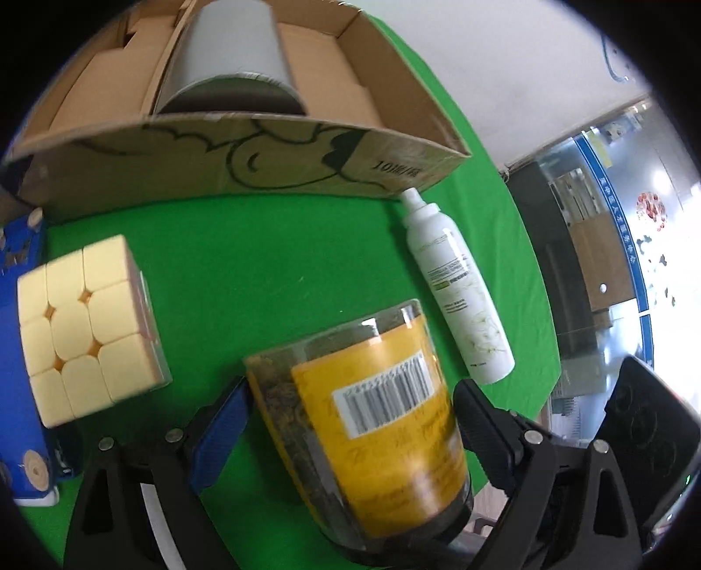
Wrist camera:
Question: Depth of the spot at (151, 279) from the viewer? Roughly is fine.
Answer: 11 centimeters.

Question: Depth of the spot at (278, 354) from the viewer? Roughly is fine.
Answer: 9 centimeters.

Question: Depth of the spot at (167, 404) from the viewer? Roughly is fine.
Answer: 11 centimeters.

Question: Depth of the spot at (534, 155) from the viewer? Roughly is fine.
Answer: 152 centimeters.

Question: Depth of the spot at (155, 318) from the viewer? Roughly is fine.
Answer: 11 centimeters.

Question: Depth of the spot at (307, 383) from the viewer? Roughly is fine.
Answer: 8 centimeters.

